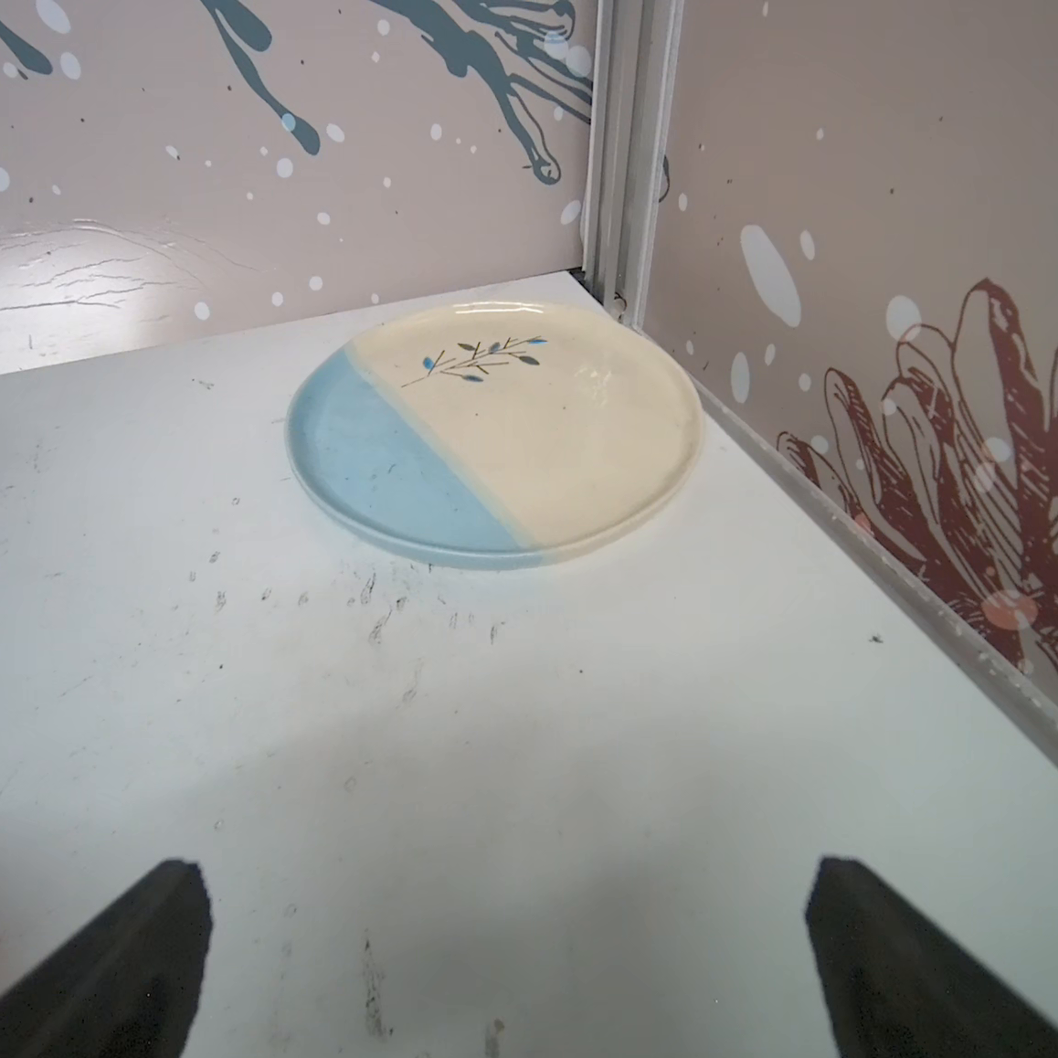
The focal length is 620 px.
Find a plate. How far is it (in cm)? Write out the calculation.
Pixel: (496, 431)
Edges: (289, 449), (701, 421)
Span in the image = √((701 − 289)² + (449 − 421)²) = 413 px
Physical span ≈ 20.4 cm
Depth = focal length × physical span / span in the image = 620 × 20.4 / 413 = 30.6 cm
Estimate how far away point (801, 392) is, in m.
0.359
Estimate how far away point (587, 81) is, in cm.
43.7
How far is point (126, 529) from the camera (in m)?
0.276
